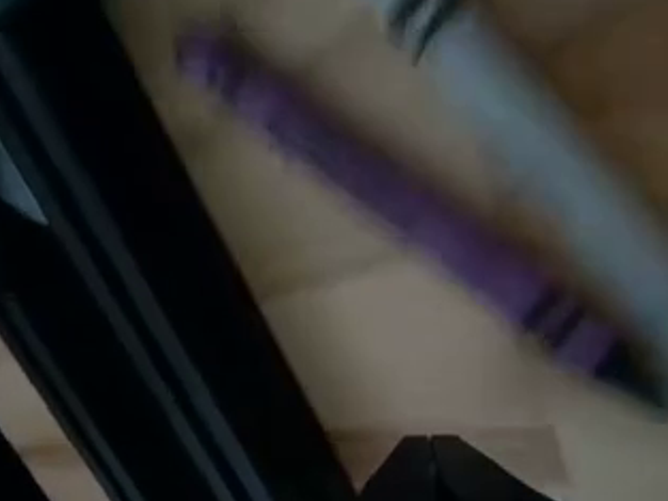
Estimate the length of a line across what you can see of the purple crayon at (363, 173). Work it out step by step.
Actual size ≈ 9.1 cm
Endpoints: (186, 38), (667, 404)
Apparent size = √((667 − 186)² + (404 − 38)²) = 604 px
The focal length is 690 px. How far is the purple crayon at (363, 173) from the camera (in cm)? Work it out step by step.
Depth = focal length × actual size ÷ apparent size = 690 × 9.1 ÷ 604 = 10.4 cm
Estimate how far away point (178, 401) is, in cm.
13.9
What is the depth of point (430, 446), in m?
0.10
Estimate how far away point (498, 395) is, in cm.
11.1
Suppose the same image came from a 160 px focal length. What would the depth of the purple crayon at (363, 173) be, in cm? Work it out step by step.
Depth = focal length × actual size ÷ apparent size = 160 × 9.1 ÷ 604 = 2.4 cm
